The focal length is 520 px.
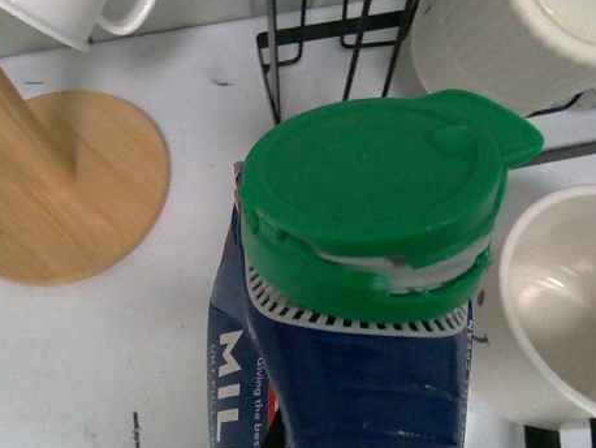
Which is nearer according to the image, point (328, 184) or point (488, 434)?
point (328, 184)

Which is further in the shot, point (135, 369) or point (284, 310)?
point (135, 369)

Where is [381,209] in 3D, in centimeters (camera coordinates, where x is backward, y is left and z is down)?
(-6.4, -1.0, -0.2)

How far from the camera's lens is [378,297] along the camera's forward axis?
63 millimetres

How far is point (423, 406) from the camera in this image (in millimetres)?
61

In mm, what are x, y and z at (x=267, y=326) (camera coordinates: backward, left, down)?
(-67, 4, 13)

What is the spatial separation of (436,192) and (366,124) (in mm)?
15

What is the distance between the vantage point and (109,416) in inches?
9.89

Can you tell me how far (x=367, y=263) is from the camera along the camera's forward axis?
2.47 inches

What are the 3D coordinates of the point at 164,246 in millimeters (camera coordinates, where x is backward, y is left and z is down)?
(-291, 75, 13)

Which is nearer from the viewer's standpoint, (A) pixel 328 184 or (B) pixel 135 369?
(A) pixel 328 184

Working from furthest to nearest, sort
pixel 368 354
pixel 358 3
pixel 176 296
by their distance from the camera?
pixel 358 3
pixel 176 296
pixel 368 354

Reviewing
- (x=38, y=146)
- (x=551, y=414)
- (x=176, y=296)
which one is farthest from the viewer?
(x=176, y=296)

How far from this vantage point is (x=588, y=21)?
0.170 m

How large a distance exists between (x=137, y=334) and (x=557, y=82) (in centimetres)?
22.4

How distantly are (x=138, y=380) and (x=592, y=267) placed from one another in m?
0.230

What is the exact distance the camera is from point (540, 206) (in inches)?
8.24

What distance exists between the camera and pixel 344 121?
0.074 metres

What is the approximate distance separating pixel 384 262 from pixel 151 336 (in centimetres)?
23.1

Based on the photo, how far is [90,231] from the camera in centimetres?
28.1

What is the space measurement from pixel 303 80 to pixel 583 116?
0.177m

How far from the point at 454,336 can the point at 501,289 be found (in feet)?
0.464

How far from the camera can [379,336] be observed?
0.064m
